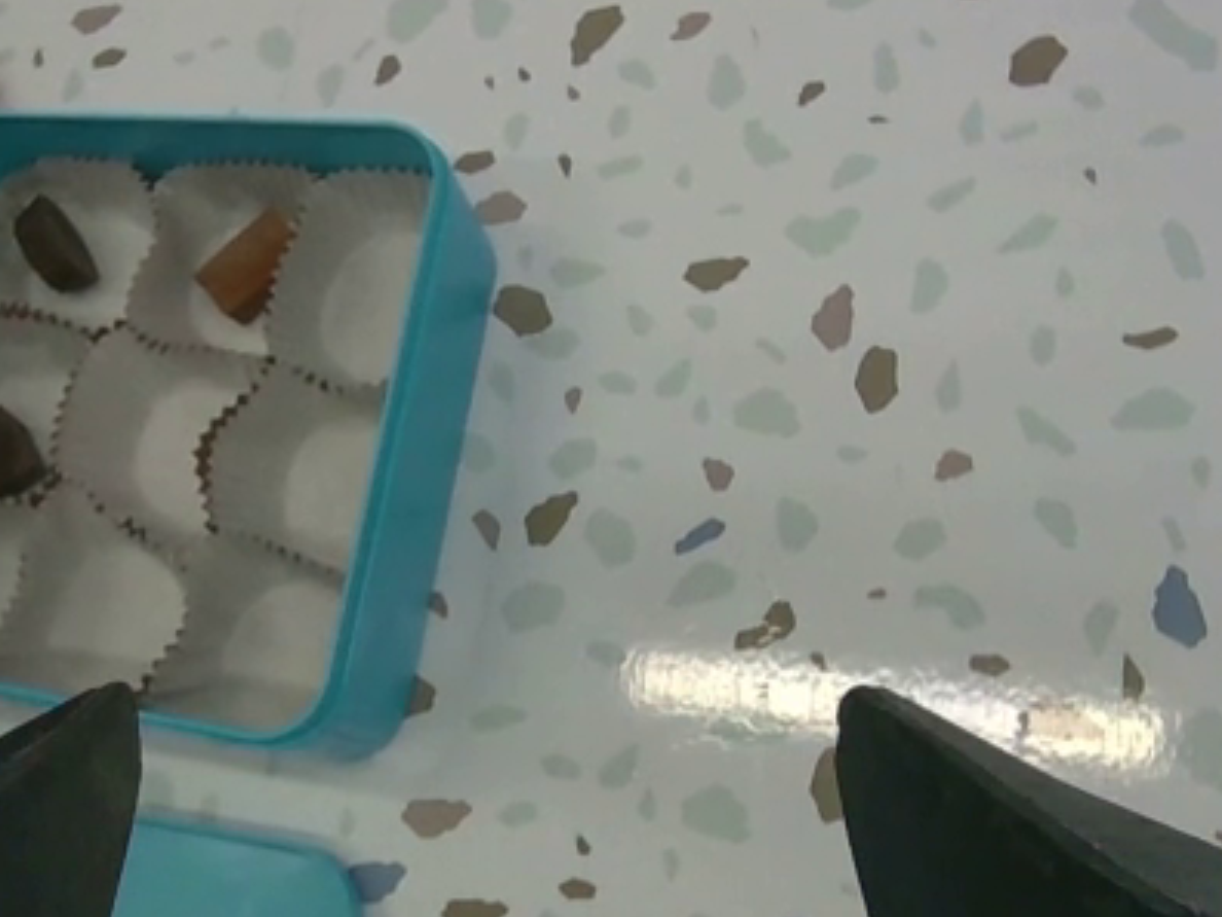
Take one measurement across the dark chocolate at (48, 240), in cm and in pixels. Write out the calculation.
True span ~ 3.5 cm
Opposite edges: (26, 207), (81, 290)
Apparent span = sqrt((81 - 26)**2 + (290 - 207)**2) = 100 px
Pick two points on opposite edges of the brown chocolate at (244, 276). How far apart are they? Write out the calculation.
True span ~ 3.5 cm
Opposite edges: (218, 303), (292, 229)
Apparent span = sqrt((292 - 218)**2 + (303 - 229)**2) = 105 px
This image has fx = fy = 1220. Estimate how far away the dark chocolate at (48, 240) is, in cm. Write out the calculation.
Distance from the camera = focal length * true span / apparent span = 1220 * 3.5 / 100 = 42.7 cm
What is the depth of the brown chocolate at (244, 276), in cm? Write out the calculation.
Distance from the camera = focal length * true span / apparent span = 1220 * 3.5 / 105 = 40.7 cm
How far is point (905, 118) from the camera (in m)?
0.373
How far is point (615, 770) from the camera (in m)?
0.350
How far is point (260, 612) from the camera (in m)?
0.381
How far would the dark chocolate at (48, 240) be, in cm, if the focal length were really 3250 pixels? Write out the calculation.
Distance from the camera = focal length * true span / apparent span = 3250 * 3.5 / 100 = 113.8 cm
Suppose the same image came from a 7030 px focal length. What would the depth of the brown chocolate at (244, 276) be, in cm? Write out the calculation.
Distance from the camera = focal length * true span / apparent span = 7030 * 3.5 / 105 = 234.3 cm
